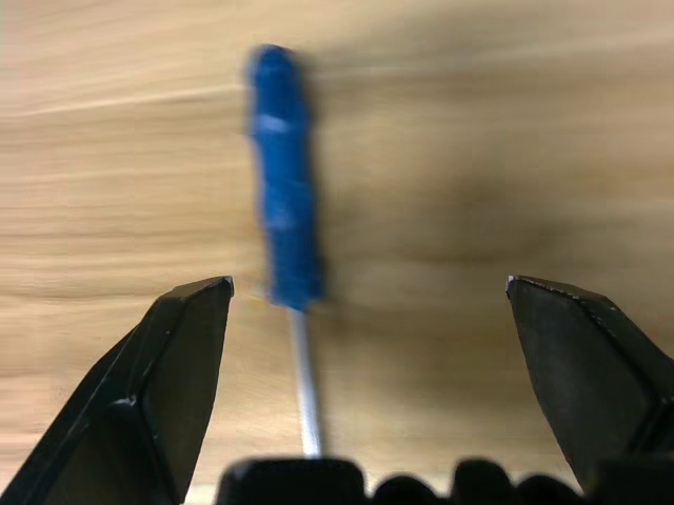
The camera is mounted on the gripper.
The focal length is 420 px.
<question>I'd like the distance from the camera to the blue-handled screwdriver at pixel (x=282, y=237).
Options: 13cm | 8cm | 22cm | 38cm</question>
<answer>13cm</answer>
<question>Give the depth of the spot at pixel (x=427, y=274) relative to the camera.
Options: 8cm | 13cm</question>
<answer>13cm</answer>
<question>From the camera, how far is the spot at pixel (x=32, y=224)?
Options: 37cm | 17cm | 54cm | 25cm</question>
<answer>17cm</answer>
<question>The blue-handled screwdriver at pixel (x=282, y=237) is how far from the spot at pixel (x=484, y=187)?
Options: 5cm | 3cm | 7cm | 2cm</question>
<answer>7cm</answer>
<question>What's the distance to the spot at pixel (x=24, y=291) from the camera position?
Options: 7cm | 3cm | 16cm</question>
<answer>16cm</answer>
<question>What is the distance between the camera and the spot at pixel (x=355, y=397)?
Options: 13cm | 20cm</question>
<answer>13cm</answer>
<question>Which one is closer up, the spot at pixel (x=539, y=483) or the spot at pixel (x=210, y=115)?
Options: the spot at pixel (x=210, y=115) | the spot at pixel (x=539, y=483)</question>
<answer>the spot at pixel (x=539, y=483)</answer>
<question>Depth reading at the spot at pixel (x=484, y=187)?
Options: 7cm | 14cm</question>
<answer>14cm</answer>
